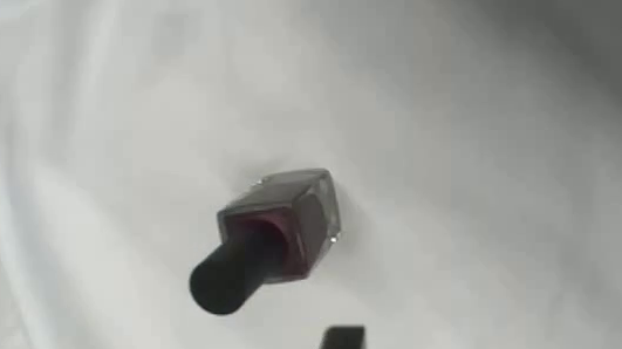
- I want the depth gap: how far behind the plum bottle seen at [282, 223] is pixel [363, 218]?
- Around 4.3 cm
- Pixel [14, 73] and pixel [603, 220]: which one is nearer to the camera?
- Pixel [603, 220]
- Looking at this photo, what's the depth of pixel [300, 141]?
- Around 31.4 cm
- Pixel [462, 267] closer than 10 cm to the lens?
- Nope
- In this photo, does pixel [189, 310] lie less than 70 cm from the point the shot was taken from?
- Yep
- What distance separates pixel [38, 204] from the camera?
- Around 34.8 cm
